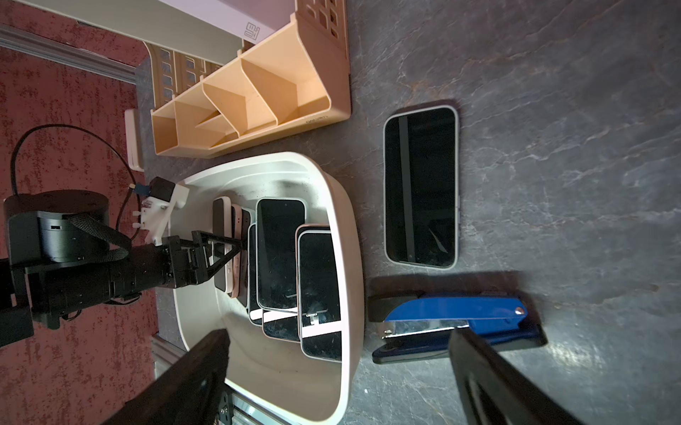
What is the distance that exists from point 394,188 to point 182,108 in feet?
1.073

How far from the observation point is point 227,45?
274 millimetres

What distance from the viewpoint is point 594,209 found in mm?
182

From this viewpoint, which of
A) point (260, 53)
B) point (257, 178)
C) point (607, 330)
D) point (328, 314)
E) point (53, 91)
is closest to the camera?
point (607, 330)

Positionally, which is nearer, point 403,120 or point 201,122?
point 403,120

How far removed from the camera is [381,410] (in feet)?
0.965

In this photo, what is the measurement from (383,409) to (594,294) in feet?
0.806

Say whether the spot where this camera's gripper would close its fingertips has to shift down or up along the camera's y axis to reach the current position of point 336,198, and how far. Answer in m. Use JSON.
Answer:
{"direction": "up", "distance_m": 0.061}

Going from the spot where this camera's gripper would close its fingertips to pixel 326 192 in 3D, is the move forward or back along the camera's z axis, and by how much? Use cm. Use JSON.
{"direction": "forward", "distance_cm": 13.0}

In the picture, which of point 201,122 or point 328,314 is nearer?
point 328,314

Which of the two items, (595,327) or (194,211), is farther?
(194,211)

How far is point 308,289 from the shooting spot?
0.982 feet

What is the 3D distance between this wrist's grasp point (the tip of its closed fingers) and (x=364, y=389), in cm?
27.1

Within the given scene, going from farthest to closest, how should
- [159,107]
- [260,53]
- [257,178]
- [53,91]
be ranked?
[53,91] → [159,107] → [257,178] → [260,53]

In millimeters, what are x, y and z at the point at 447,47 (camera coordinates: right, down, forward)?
(108, -146, 232)

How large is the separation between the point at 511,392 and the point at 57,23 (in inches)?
36.51

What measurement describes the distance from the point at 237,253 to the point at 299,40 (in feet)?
0.969

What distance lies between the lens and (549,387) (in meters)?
0.204

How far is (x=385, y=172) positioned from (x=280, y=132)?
0.155m

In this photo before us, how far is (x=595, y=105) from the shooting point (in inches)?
7.03

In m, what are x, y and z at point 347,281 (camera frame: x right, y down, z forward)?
(0.010, 0.064, 0.222)

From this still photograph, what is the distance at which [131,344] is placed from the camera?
0.681 meters

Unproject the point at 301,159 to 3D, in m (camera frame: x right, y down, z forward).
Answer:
(-0.035, -0.045, 0.238)

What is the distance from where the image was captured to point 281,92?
12.01 inches

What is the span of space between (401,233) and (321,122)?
15.7 centimetres

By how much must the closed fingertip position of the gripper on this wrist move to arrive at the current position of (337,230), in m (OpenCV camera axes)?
(0.001, -0.032, 0.125)

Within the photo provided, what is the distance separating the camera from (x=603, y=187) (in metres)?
0.179
